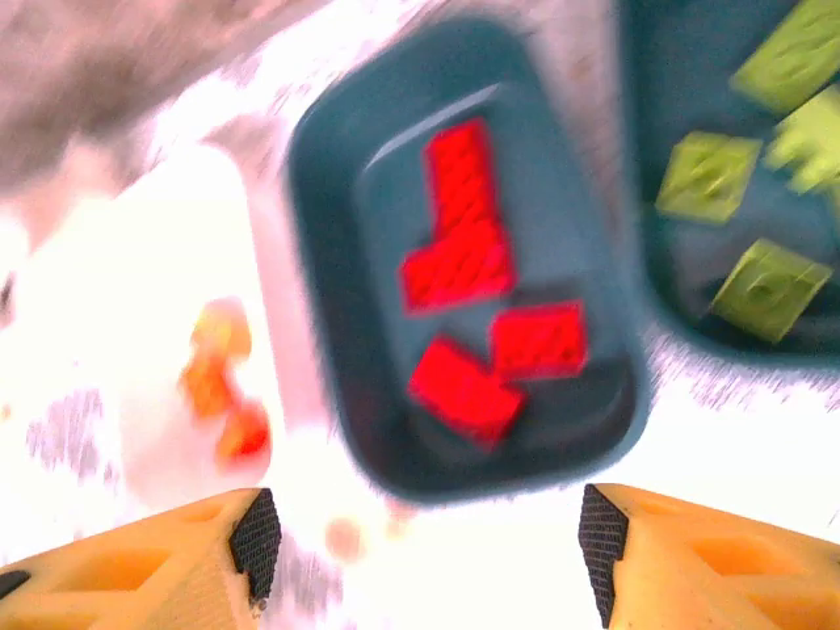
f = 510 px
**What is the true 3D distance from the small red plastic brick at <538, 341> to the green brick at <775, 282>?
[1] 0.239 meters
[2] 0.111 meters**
2

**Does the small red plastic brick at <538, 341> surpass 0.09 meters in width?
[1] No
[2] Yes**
1

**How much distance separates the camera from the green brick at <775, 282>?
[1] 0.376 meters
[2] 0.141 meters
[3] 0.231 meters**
3

